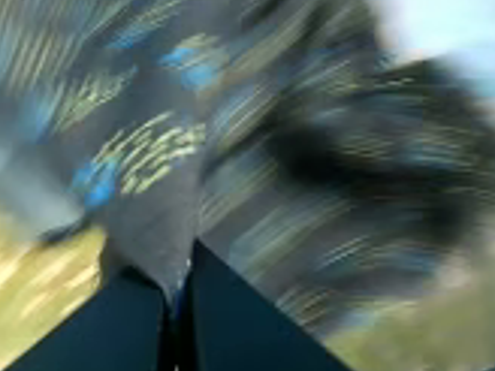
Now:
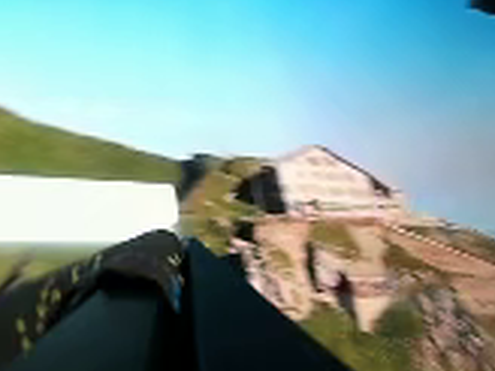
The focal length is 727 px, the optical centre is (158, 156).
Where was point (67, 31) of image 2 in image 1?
out of view
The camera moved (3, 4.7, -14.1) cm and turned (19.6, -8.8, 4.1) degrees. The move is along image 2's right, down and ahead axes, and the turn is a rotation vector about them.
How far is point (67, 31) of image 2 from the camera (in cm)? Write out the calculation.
Same point in image 1: out of view, so can't triangulate
Estimated depth ~ 62.6 cm
